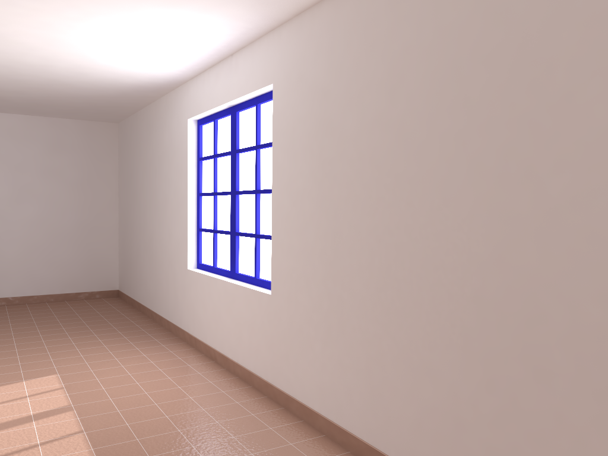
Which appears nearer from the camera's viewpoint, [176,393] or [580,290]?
[580,290]

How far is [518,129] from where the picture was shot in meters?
1.93

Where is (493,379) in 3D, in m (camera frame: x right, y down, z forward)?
(0.73, 0.59, 2.04)

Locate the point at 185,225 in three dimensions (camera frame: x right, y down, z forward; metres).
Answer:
(-1.15, -0.02, 5.10)

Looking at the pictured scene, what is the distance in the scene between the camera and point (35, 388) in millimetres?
3749

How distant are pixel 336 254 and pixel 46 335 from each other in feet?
12.4

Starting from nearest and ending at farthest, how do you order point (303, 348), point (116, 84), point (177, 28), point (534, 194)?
1. point (534, 194)
2. point (303, 348)
3. point (177, 28)
4. point (116, 84)

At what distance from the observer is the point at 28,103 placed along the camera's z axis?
613cm

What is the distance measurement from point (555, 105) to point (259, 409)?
2.53m

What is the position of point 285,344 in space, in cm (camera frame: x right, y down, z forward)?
(-12, 76, 344)

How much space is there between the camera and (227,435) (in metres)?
3.01

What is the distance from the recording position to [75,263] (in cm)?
733

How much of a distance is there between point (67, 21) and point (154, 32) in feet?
1.77

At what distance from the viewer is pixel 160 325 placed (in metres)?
5.79

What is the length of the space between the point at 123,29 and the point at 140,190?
3.21 metres

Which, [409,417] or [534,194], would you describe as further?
[409,417]

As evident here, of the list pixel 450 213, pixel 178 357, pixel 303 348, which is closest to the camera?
pixel 450 213

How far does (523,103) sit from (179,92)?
157 inches

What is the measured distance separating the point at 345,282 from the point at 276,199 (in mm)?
908

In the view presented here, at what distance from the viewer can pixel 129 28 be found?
3530 millimetres

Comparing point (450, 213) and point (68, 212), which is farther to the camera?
point (68, 212)

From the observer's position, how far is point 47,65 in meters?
4.49

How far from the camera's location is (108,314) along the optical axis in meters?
6.33
